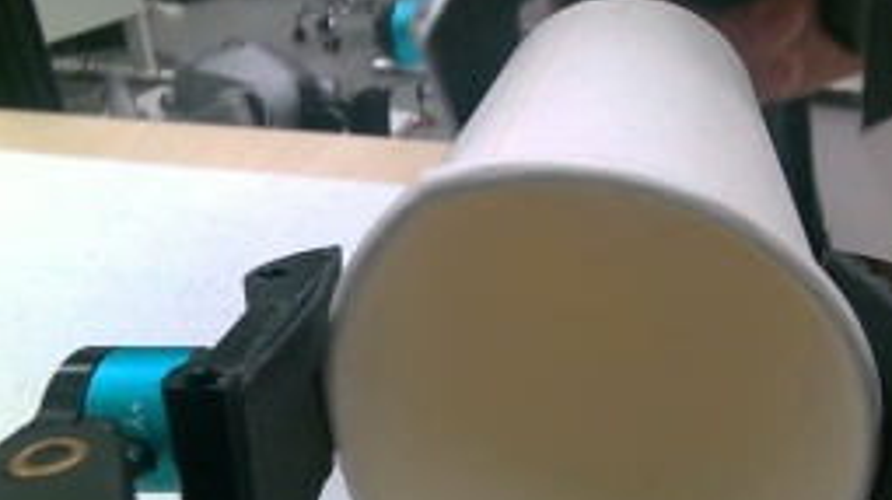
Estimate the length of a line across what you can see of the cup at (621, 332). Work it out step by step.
Physical span ≈ 5.8 cm
Edge pixels: (341, 458), (804, 251)
Span in the image = √((804 − 341)² + (458 − 251)²) = 507 px
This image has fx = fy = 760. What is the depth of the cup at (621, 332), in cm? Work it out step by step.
Distance = focal length × physical span ÷ span in the image = 760 × 5.8 ÷ 507 = 8.7 cm
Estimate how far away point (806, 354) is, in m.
0.079
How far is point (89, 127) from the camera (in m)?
0.530
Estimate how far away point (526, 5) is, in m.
0.172
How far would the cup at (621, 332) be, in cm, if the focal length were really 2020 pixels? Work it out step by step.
Distance = focal length × physical span ÷ span in the image = 2020 × 5.8 ÷ 507 = 23.1 cm
